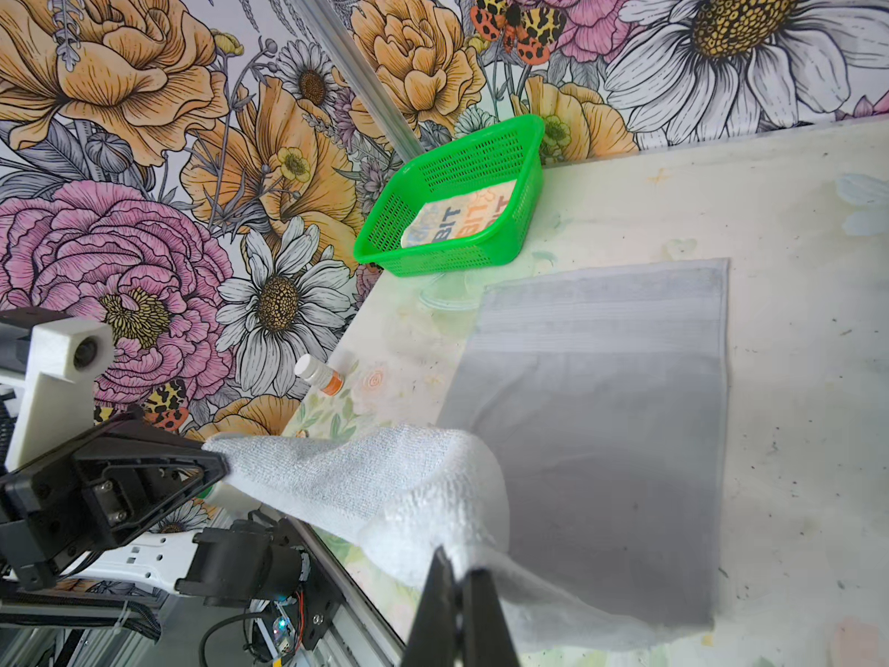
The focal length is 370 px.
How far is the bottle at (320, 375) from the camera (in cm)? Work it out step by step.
Actual size ≈ 8.9 cm
Opposite edges: (297, 361), (340, 388)
Apparent size = sqrt((340 - 297)^2 + (388 - 361)^2) = 51 px
Distance = focal length * actual size / apparent size = 370 * 8.9 / 51 = 64.6 cm
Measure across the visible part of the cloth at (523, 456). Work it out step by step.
Actual size ≈ 40.3 cm
Opposite edges: (228, 460), (720, 454)
Apparent size = sqrt((720 - 228)^2 + (460 - 454)^2) = 492 px
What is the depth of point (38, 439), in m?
0.215
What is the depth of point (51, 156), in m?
0.507
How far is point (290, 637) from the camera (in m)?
0.487
